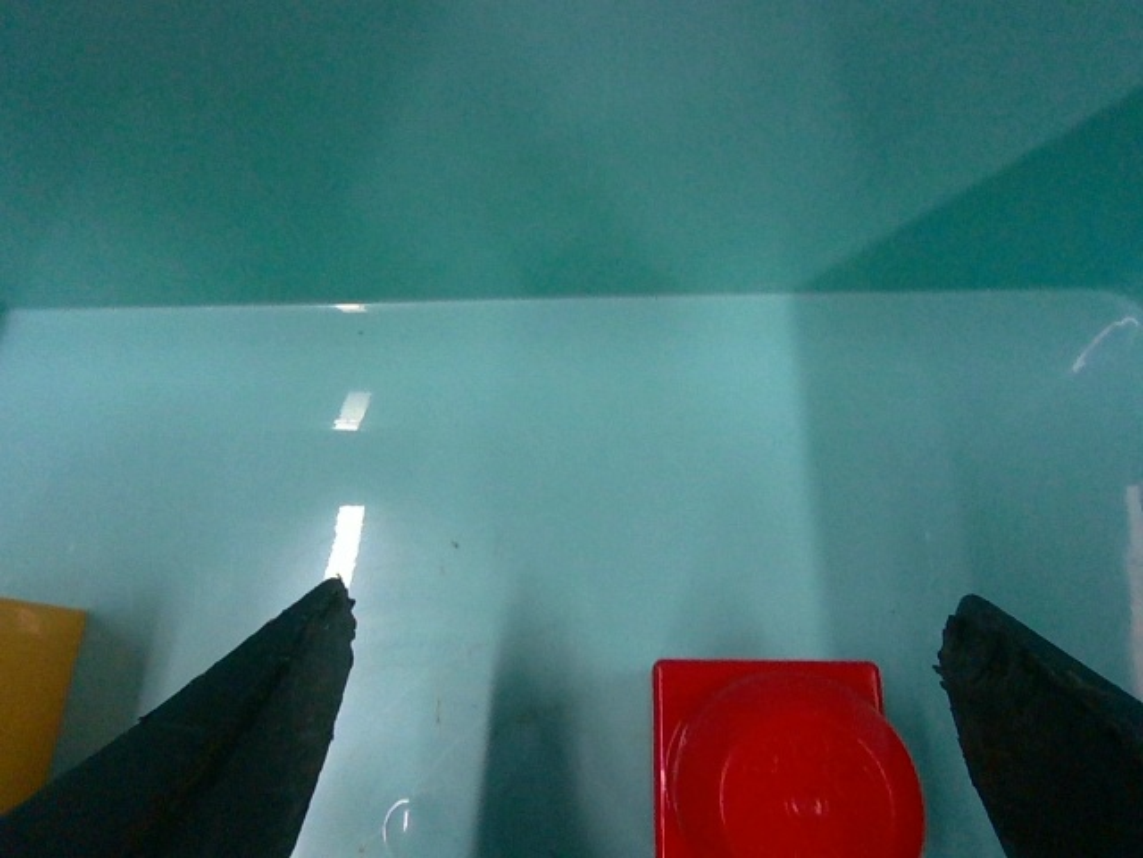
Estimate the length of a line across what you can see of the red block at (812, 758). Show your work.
Physical span ≈ 3.2 cm
Opposite edges: (652, 758), (911, 758)
Apparent span = 911 − 652 = 259 px
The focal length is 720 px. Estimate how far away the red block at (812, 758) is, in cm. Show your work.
Distance = focal length × physical span / apparent span = 720 × 3.2 / 259 = 8.9 cm
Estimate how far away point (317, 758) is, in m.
0.10
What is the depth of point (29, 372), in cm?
16.9
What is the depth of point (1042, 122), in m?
0.12
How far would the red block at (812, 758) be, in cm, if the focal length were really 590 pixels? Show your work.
Distance = focal length × physical span / apparent span = 590 × 3.2 / 259 = 7.3 cm
